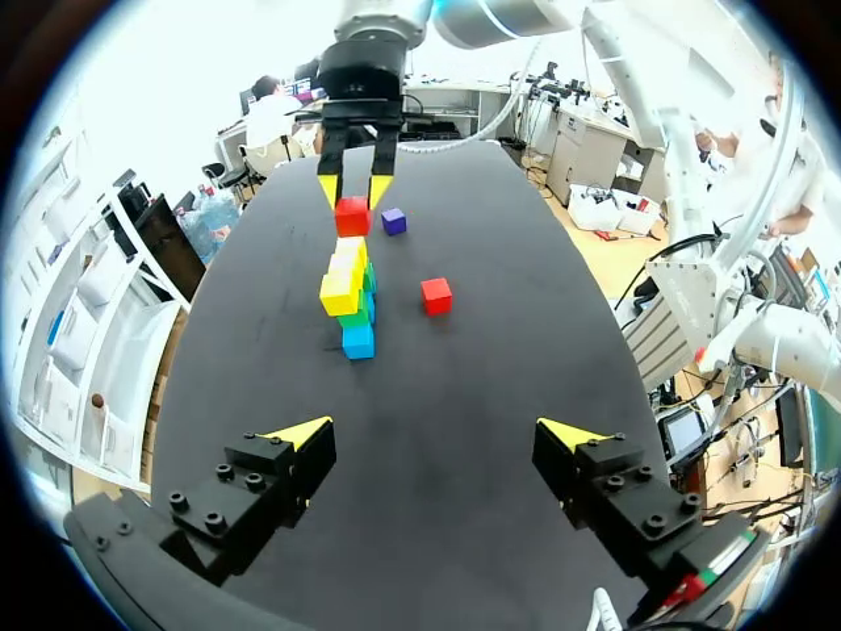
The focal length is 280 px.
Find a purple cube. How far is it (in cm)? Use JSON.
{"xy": [392, 217], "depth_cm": 41.3}
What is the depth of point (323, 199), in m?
0.515
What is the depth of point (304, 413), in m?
0.271
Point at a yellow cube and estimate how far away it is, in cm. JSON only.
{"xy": [339, 299], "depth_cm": 25.2}
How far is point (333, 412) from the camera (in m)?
0.274
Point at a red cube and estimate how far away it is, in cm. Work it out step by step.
Position in the image: (436, 292)
Opposite edges: (434, 278), (440, 313)
Size in the image = sqrt((440 - 434)^2 + (313 - 278)^2) = 36 px
Actual size ≈ 4.3 cm
Depth = focal length * actual size / size in the image = 280 * 4.3 / 36 = 33.4 cm
